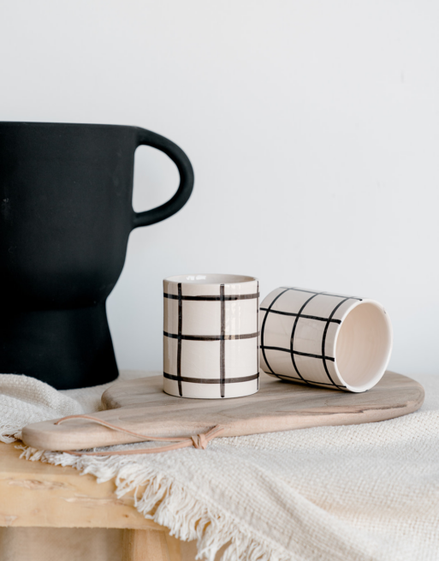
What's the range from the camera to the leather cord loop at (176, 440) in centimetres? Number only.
66

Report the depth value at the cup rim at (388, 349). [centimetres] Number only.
77

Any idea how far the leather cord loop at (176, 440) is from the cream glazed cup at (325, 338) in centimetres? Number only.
16

